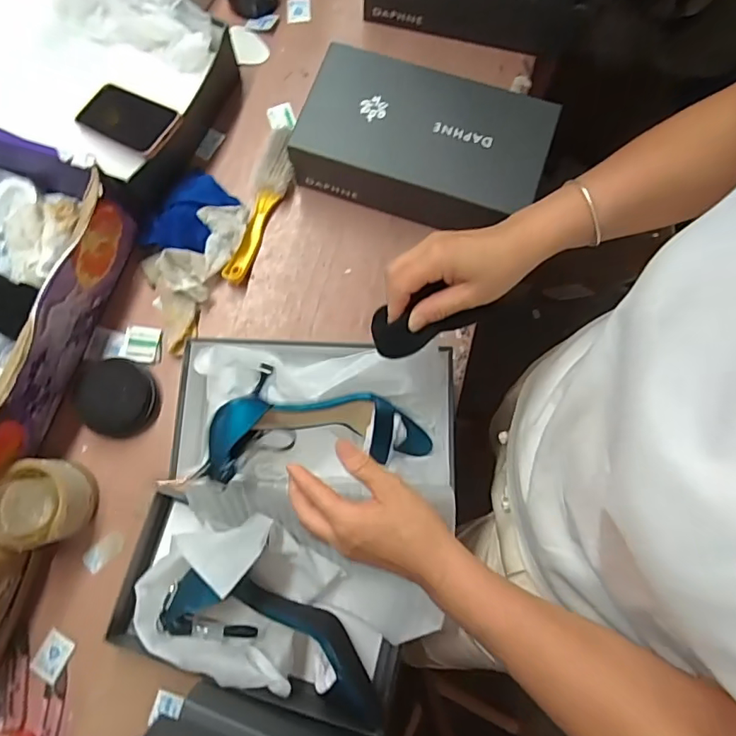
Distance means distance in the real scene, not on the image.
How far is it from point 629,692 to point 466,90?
59.8 cm

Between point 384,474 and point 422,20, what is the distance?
67.0 cm

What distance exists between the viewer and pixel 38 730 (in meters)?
0.577

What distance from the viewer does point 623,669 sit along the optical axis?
36.0 cm

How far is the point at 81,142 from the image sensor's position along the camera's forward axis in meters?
0.639

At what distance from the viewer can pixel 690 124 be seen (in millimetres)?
409

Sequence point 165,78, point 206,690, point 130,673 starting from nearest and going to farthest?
1. point 206,690
2. point 130,673
3. point 165,78

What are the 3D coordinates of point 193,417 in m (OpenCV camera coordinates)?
(-0.199, 0.054, 0.589)

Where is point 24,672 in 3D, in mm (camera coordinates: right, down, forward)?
(-381, 333, 588)

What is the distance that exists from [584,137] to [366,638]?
39.14 inches

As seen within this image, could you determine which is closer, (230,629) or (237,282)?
(230,629)

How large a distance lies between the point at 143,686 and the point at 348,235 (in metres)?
0.579

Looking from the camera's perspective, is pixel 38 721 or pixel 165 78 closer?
pixel 38 721

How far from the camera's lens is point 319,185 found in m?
0.684

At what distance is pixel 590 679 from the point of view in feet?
1.172

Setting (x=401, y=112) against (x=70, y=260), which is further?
(x=401, y=112)

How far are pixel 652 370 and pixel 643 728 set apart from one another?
0.694 feet

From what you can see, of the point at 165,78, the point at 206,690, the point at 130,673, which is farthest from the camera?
the point at 165,78

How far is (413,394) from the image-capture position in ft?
1.938

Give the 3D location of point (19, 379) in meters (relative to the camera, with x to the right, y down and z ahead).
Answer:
(-0.360, 0.010, 0.522)

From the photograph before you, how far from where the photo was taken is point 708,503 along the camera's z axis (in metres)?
0.257

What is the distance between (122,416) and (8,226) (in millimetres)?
263

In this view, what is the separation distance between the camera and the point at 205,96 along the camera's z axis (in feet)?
2.379
